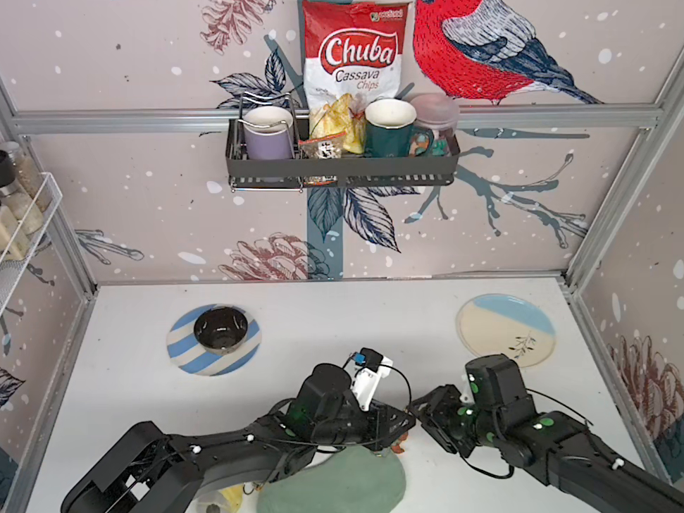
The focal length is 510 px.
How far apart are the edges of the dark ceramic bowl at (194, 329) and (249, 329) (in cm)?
11.6
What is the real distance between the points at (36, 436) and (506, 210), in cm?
112.5
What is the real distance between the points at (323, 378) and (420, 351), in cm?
45.8
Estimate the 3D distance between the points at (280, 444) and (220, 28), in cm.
69.6
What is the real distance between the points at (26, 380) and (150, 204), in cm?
44.2
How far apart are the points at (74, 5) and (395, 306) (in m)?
0.837
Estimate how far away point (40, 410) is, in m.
1.076
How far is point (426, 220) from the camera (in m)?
1.199
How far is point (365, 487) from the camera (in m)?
0.886
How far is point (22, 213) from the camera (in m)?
0.835
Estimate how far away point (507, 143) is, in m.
1.042
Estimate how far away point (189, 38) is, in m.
0.873
